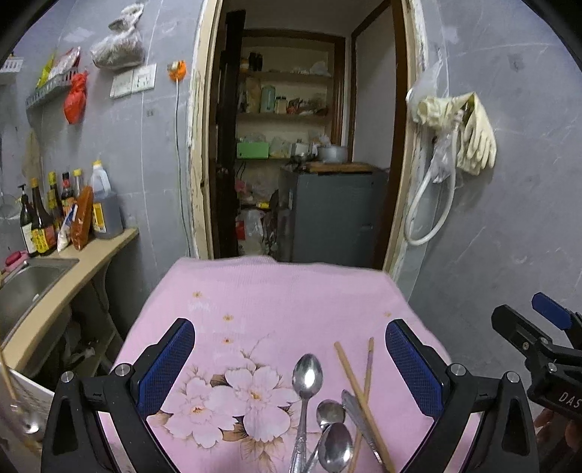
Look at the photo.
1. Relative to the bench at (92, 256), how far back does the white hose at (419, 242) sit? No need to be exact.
0.23 m
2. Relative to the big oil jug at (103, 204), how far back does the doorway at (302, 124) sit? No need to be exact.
1.31 m
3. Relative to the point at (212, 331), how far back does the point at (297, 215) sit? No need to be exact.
0.78 m
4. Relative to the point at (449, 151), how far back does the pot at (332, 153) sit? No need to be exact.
0.75 m
